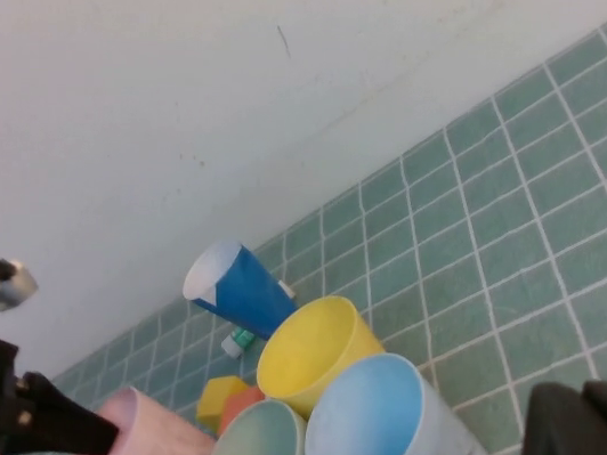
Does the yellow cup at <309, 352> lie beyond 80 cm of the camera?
No.

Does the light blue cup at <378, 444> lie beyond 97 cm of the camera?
No.

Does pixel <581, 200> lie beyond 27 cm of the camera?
Yes.

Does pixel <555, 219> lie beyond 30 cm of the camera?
Yes.

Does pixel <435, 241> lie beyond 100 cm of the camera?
No.

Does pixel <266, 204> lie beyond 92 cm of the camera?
No.

